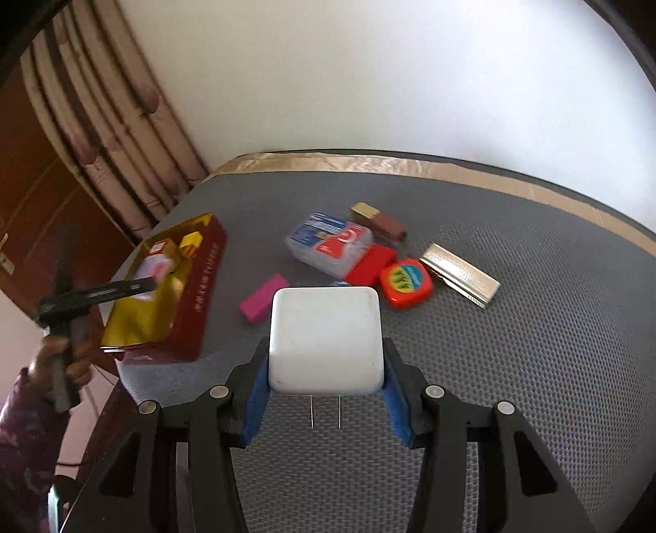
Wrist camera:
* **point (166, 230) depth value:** 38.6 cm
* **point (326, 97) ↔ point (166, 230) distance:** 39.8 cm
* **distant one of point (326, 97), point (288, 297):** point (326, 97)
